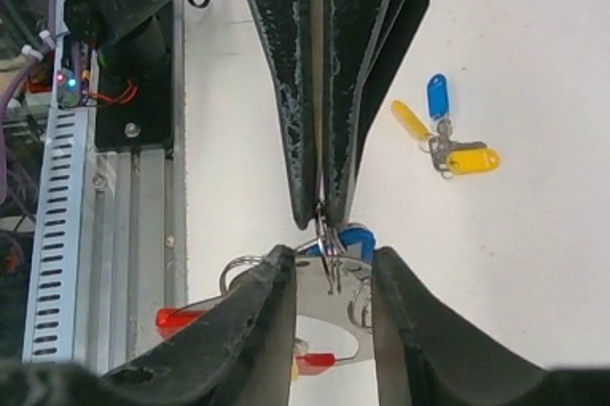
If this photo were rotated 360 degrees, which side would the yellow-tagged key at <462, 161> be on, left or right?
right

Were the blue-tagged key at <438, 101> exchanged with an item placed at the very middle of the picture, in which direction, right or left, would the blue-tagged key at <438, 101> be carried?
left

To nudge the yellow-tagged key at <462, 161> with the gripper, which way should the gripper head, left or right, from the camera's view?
right

